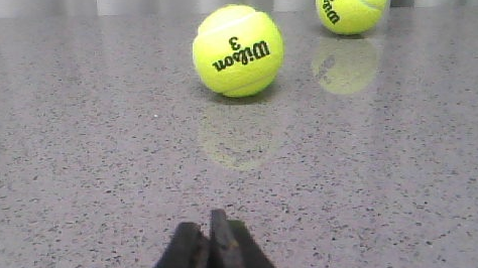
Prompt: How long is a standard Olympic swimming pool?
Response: 50 metres

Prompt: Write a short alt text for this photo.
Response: Two yellow tennis balls rest on a shiny speckled grey surface, with dark gripper tips at the bottom edge.

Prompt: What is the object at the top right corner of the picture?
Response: A tennis ball

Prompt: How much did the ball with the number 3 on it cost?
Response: The photo doesn't show a price, so I can't tell what it cost.

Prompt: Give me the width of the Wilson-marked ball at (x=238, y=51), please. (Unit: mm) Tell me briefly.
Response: It measures about 67 millimetres.

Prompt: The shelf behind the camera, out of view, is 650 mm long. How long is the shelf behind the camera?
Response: 650 mm

